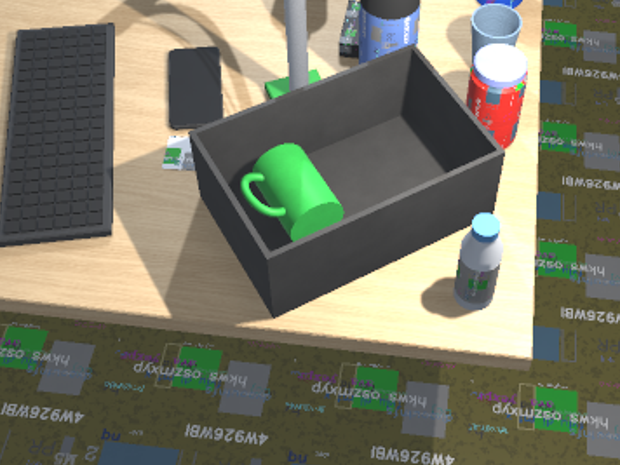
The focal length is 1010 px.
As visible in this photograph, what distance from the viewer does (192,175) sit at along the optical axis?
1.279m

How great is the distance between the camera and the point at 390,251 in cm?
117.2

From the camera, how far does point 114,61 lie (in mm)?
1389

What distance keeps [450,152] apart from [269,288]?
308 mm

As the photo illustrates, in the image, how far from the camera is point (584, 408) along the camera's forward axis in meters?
2.071

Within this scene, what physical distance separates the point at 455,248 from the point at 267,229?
0.743 feet

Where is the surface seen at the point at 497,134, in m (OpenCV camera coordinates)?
(0.235, -0.122, 1.254)

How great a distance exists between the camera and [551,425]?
2052mm

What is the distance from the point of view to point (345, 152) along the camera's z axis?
4.232ft

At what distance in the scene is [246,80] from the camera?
4.499 feet

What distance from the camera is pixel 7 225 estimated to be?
4.004ft

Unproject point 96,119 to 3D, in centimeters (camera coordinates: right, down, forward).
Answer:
(-27.0, -14.5, 131.4)

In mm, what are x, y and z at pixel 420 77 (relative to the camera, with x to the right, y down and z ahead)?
(137, -192, 1243)

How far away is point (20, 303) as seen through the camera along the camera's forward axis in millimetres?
1185
